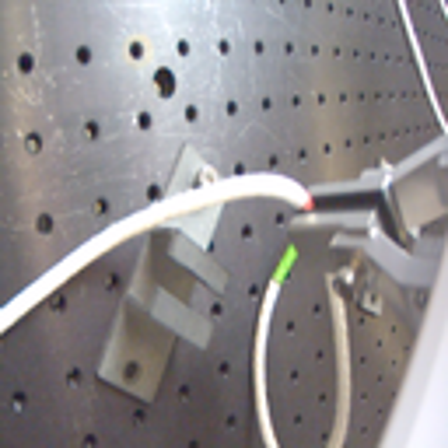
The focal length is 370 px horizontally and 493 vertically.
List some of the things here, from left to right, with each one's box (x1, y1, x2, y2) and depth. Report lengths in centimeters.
1. white cable: [0, 175, 312, 336], 12.7 cm
2. metal bracket: [98, 147, 228, 402], 13.1 cm

